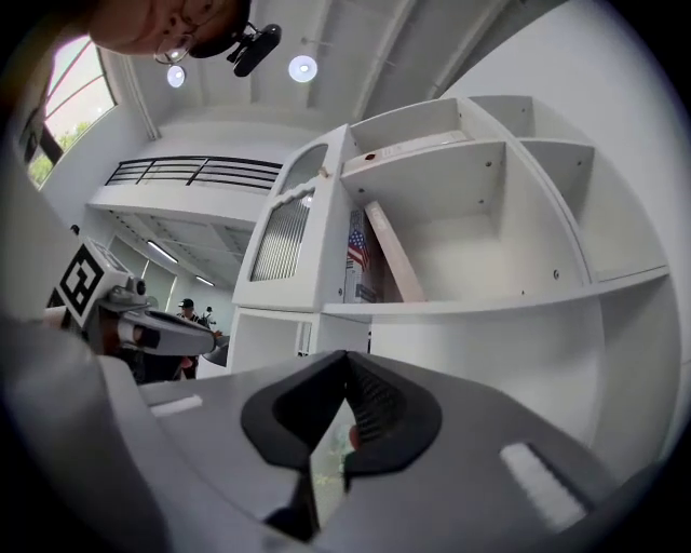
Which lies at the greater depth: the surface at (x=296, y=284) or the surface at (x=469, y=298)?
The surface at (x=469, y=298)
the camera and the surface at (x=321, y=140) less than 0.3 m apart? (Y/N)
N
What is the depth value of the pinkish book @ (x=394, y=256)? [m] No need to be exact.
0.30 m
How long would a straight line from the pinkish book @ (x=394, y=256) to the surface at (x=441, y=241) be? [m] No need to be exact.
0.24 m
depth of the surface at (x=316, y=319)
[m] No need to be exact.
0.25 m
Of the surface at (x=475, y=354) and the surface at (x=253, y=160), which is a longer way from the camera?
The surface at (x=253, y=160)
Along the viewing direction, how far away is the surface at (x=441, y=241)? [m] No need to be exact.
0.44 m
